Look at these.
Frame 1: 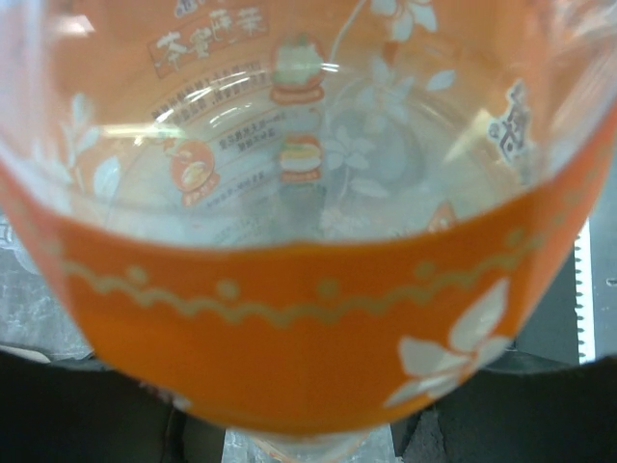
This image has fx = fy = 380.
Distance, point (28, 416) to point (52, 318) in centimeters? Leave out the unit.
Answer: 53.2
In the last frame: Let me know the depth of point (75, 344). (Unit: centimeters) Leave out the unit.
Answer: 45.1
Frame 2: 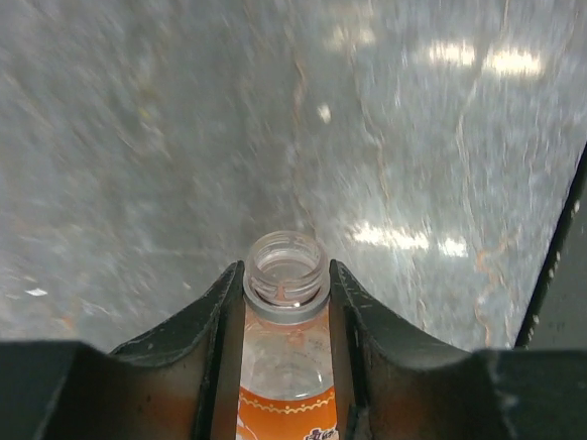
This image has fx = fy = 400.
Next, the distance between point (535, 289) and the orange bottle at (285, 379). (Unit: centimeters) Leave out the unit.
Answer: 18.8
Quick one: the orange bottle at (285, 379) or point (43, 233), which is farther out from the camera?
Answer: point (43, 233)
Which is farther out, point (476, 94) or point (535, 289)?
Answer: point (535, 289)
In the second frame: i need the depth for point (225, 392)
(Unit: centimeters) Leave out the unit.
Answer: 9.8
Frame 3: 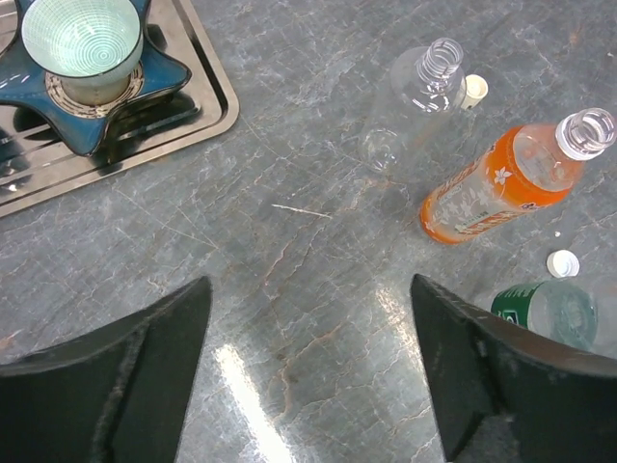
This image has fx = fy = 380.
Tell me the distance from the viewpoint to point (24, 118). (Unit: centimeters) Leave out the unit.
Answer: 41.0
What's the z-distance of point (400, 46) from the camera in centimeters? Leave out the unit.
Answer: 48.7
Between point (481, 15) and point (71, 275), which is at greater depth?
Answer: point (481, 15)
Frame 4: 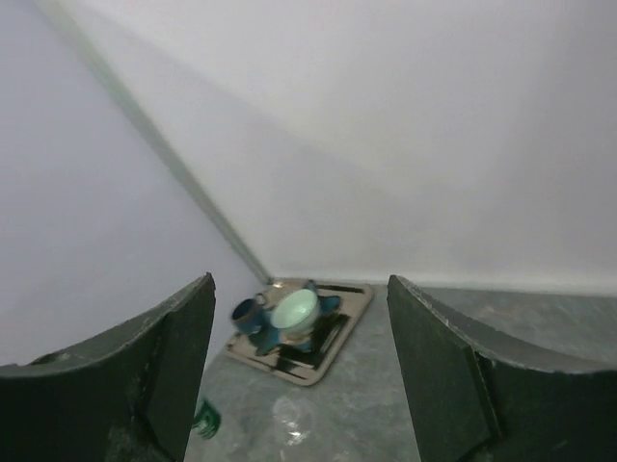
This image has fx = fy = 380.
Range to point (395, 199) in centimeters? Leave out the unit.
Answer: 68.1
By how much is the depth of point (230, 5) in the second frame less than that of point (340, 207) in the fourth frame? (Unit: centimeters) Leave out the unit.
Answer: 57.4
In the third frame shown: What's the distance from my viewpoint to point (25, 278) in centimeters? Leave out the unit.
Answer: 37.5
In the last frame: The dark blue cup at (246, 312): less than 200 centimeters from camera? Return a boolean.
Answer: True
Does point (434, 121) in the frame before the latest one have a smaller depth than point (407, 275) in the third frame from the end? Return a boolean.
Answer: False
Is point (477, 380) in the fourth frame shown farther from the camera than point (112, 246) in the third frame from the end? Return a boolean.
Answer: False
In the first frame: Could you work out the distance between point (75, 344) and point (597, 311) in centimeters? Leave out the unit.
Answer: 56.3
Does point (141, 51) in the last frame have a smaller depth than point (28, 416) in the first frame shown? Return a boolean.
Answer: False
